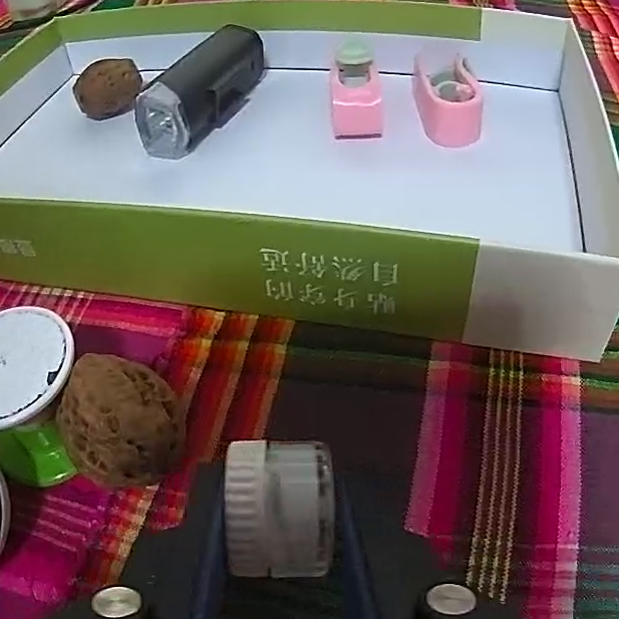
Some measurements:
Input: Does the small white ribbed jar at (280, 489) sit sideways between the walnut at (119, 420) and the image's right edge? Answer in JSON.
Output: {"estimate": "yes"}
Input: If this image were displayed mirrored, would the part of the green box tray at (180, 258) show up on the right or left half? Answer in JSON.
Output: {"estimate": "right"}
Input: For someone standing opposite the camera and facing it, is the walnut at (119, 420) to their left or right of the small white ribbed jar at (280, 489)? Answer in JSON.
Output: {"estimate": "right"}
